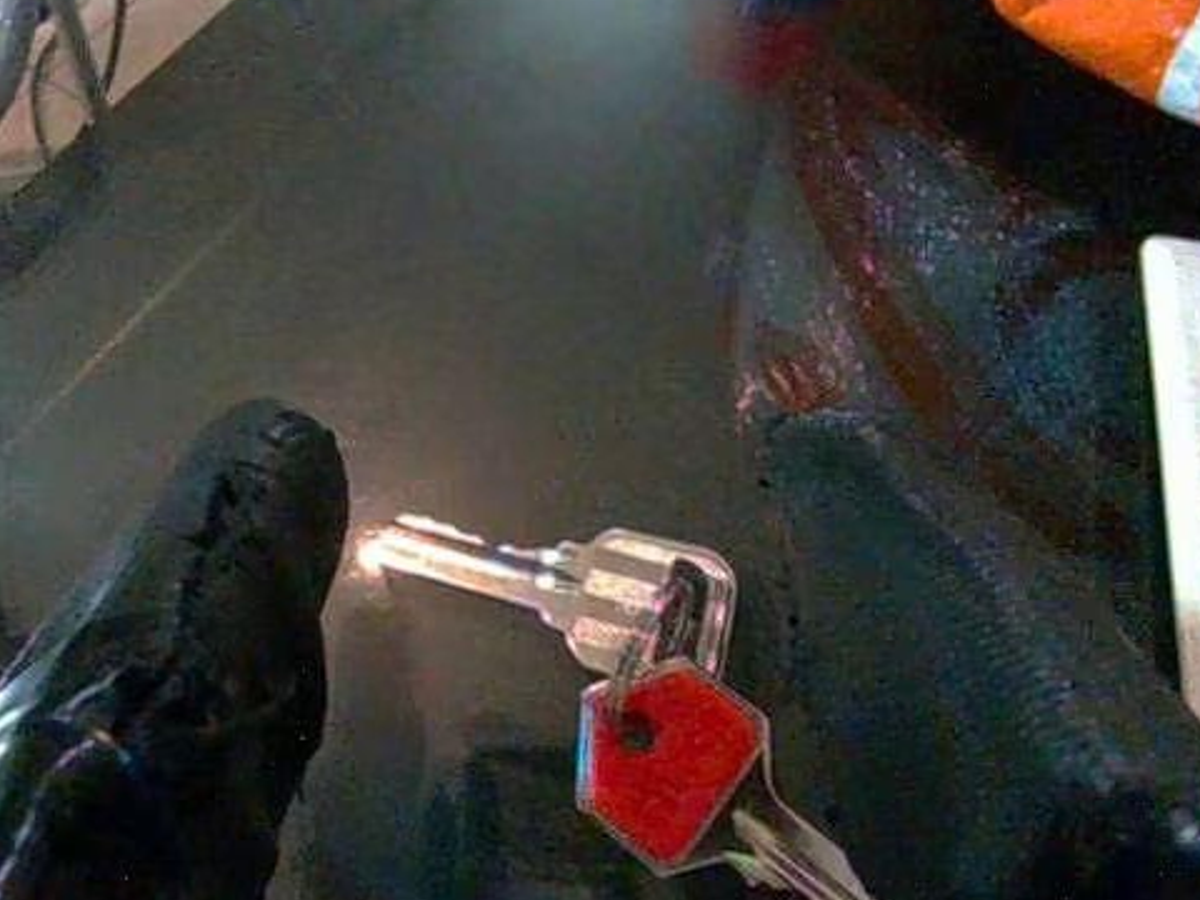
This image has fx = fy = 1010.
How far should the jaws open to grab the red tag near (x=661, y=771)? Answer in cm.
About 2 cm.
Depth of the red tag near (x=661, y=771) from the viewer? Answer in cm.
About 12 cm.
